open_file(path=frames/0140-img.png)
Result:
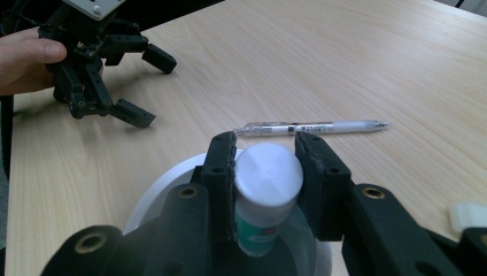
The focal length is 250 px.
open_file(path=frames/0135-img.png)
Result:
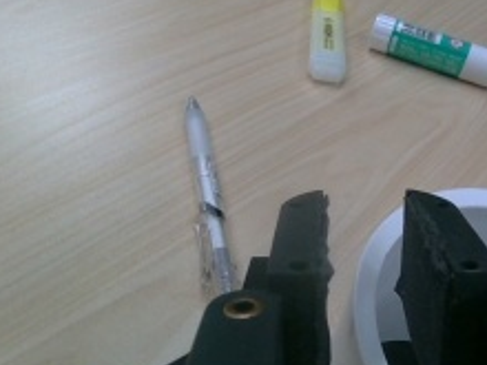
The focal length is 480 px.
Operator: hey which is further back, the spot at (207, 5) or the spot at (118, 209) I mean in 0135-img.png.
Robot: The farther one is the spot at (207, 5).
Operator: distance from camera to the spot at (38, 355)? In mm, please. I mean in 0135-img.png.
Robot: Its depth is about 195 millimetres.
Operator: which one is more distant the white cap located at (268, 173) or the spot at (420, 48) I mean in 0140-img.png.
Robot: The spot at (420, 48) is farther.
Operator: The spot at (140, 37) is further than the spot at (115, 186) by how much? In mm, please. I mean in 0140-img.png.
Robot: It's 74 millimetres deeper.
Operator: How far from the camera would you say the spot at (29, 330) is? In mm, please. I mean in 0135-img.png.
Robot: About 201 millimetres from the camera.
